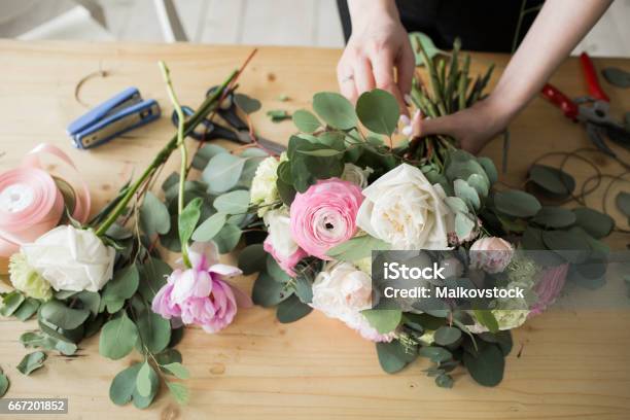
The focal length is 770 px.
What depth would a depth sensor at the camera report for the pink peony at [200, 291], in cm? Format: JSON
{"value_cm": 81.0}

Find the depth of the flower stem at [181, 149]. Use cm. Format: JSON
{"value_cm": 100.5}

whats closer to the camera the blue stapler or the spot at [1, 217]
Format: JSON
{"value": "spot at [1, 217]"}

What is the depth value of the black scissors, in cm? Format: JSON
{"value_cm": 103.2}

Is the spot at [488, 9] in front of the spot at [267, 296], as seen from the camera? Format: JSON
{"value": false}

